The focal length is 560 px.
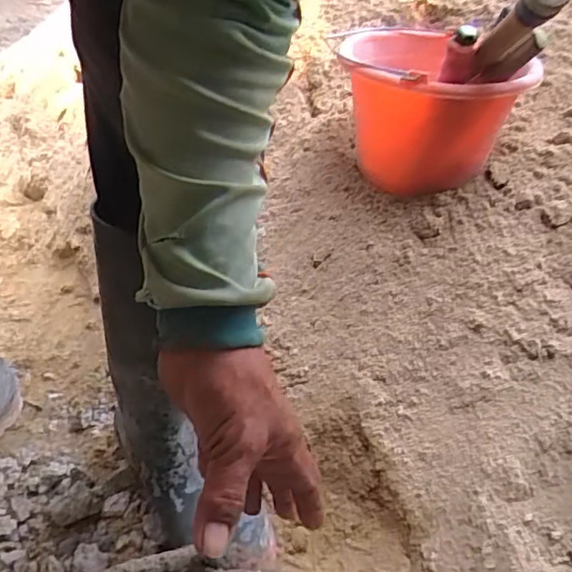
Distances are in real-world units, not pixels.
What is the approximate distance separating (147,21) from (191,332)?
19.5 centimetres

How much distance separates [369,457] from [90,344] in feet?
1.592

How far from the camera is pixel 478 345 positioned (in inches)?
23.98

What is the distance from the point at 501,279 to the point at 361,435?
0.765 ft

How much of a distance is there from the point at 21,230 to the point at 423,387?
912 mm

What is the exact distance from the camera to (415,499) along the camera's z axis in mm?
565

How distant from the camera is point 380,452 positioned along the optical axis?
1.956 ft

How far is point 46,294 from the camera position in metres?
1.020

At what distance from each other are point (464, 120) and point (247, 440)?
495 mm

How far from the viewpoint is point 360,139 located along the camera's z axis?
73.9 cm

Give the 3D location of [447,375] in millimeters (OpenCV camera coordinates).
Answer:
(175, 97, 609)

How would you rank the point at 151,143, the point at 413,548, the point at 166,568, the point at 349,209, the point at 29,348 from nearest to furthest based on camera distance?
the point at 151,143
the point at 166,568
the point at 413,548
the point at 349,209
the point at 29,348

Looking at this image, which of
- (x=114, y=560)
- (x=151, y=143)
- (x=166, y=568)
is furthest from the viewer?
(x=114, y=560)

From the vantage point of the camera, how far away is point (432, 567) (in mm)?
543

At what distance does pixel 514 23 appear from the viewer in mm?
521

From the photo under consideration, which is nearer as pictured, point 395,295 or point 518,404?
point 518,404

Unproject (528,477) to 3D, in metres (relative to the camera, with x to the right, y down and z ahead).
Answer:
(0.241, 0.191, 0.560)

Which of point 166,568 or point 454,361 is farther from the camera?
point 454,361

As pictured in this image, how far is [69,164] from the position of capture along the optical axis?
1140mm

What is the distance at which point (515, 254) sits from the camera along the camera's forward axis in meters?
0.647

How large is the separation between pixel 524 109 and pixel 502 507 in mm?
553

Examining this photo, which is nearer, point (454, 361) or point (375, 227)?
point (454, 361)

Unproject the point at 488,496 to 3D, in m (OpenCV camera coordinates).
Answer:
(0.196, 0.204, 0.545)
